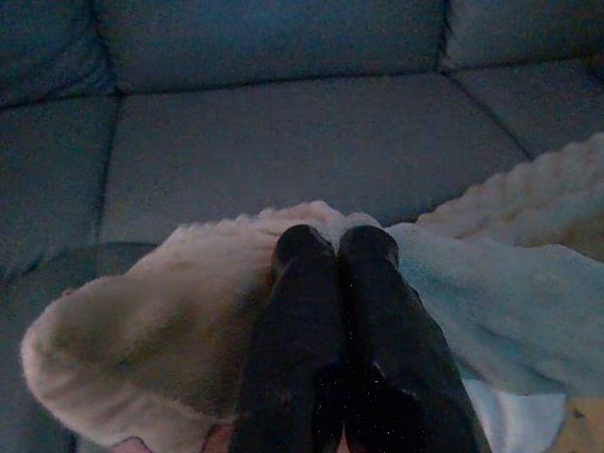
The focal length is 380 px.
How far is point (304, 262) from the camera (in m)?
0.077
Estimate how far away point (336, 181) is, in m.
0.428
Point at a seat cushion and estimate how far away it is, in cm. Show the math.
Pixel: (384, 146)
Edges: (109, 170), (511, 140)
Apparent size = √((511 − 109)² + (170 − 140)²) = 403 px
Physical size ≈ 49.4 cm
Depth = focal length × physical size / apparent size = 380 × 49.4 / 403 = 46.6 cm
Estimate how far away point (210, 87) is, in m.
0.545
